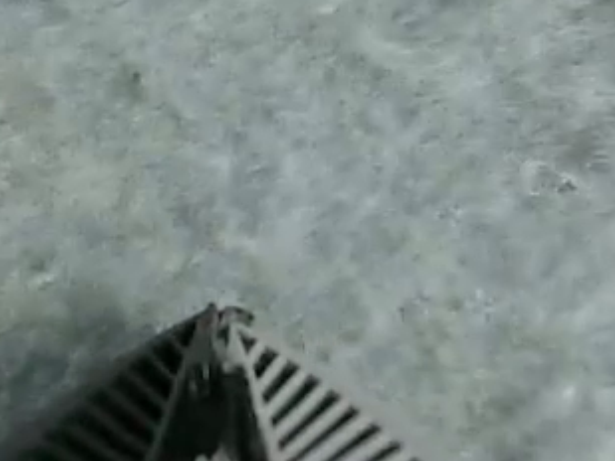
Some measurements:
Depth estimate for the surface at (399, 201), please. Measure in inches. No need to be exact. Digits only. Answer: 6
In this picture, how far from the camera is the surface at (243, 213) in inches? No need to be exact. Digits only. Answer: 6
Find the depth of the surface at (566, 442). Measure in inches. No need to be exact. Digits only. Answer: 6
